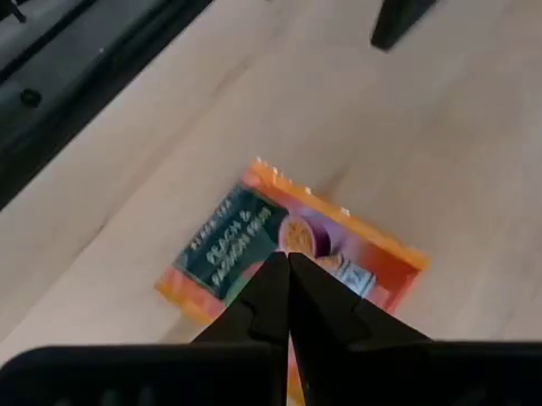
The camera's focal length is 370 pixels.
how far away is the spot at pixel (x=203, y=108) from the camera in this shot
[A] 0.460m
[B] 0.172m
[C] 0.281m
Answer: B
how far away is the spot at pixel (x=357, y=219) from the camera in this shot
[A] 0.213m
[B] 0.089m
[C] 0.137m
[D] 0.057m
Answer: C
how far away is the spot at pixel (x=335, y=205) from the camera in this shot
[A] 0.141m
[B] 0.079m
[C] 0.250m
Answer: A
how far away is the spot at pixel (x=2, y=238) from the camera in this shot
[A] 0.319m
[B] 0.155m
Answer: B
